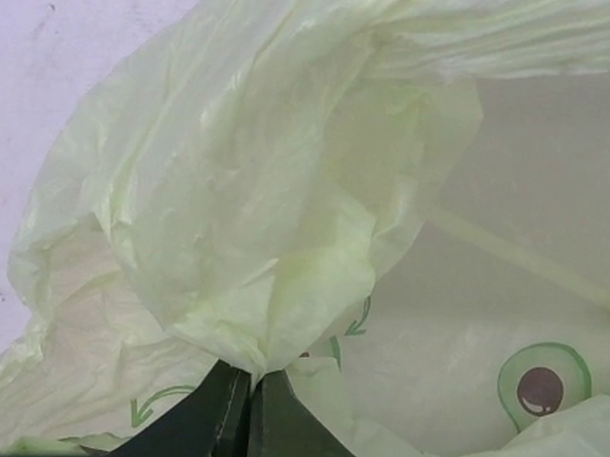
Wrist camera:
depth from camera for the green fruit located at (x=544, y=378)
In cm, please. 24.7 centimeters.
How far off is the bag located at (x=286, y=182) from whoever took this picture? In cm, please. 11.5 centimeters.
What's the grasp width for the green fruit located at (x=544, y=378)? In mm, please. 29 millimeters.
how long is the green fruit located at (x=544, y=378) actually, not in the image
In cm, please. 4.1 centimeters.
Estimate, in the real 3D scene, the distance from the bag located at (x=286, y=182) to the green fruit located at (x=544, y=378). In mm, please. 185 millimeters.
